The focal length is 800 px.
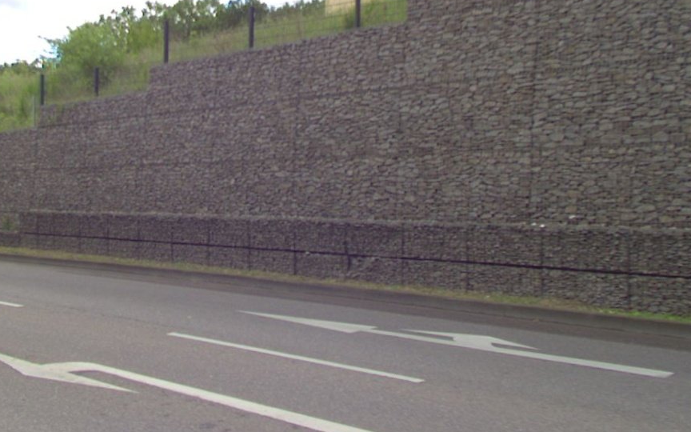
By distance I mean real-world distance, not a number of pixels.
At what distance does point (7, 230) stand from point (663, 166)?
14.5m

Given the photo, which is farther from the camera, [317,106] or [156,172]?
[156,172]

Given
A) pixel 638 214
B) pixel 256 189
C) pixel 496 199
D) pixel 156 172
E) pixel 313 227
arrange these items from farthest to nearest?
1. pixel 156 172
2. pixel 256 189
3. pixel 313 227
4. pixel 496 199
5. pixel 638 214

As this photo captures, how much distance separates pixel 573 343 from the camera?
855 cm

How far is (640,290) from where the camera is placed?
32.1ft

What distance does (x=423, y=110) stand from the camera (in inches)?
469

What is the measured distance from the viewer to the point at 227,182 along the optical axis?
14155 millimetres

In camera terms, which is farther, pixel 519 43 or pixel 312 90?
pixel 312 90

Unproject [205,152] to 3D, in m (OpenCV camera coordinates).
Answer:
(-2.57, -1.14, 14.51)

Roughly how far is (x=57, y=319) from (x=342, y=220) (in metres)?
4.78

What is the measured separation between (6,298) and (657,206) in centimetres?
888

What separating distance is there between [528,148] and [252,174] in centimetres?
483

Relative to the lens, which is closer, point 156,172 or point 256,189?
point 256,189

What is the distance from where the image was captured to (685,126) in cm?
983

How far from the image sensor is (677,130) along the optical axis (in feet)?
32.3

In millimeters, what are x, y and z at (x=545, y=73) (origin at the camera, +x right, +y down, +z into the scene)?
(2494, -1789, 10865)

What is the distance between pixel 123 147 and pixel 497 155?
8.15m

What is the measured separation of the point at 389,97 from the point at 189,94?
446 cm

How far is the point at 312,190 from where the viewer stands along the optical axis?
13.0 metres

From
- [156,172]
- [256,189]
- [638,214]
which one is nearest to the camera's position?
[638,214]

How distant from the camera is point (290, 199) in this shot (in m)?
13.2

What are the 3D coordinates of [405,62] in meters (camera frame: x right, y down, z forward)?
(0.85, -2.23, 12.22)

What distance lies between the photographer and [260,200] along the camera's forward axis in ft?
44.7
